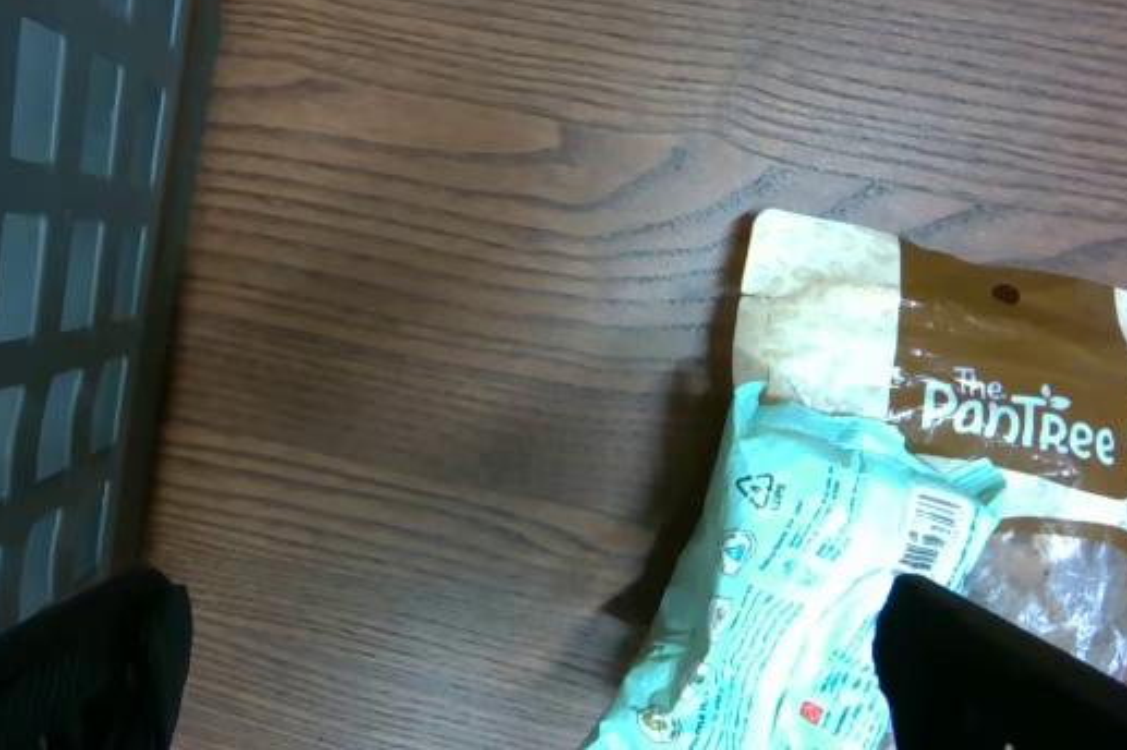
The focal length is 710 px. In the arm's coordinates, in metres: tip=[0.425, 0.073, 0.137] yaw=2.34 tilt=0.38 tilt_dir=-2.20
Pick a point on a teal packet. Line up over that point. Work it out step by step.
Teal packet: pixel (831, 513)
Spot straight below the gripper: (542, 423)
Gap right in the picture ≈ 0.076 m
Gap up in the picture ≈ -0.012 m
Picture right, in the arm's axes = (cos(yaw), sin(yaw)) = (cos(2.34), sin(2.34)) = (-0.696, 0.718)
Picture up, in the arm's axes = (-sin(yaw), cos(yaw)) = (-0.718, -0.696)
Move = gap right * picture right + gap up * picture up = 0.076 * (-0.696, 0.718) + (-0.012) * (-0.718, -0.696) = (-0.044, 0.063) m
Goal = tip + move = (0.425, 0.073) + (-0.044, 0.063) = (0.381, 0.136) m
Distance to move = sqrt((-0.044)^2 + 0.063^2) = 0.077 m
Lined up to begin with (within 0.02 m)? 0.077 >= 0.02, so no
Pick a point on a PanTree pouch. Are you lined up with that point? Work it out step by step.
PanTree pouch: pixel (1029, 369)
Spot straight below the gripper: (542, 423)
Gap right in the picture ≈ 0.137 m
Gap up in the picture ≈ 0.023 m
Picture right, in the arm's axes = (cos(yaw), sin(yaw)) = (cos(2.34), sin(2.34)) = (-0.696, 0.718)
Picture up, in the arm's axes = (-sin(yaw), cos(yaw)) = (-0.718, -0.696)
Move = gap right * picture right + gap up * picture up = 0.137 * (-0.696, 0.718) + 0.023 * (-0.718, -0.696) = (-0.112, 0.082) m
Goal = tip + move = (0.425, 0.073) + (-0.112, 0.082) = (0.313, 0.155) m
Distance to move = sqrt((-0.112)^2 + 0.082^2) = 0.139 m
Lined up (within 0.02 m)? 0.139 >= 0.02, so no
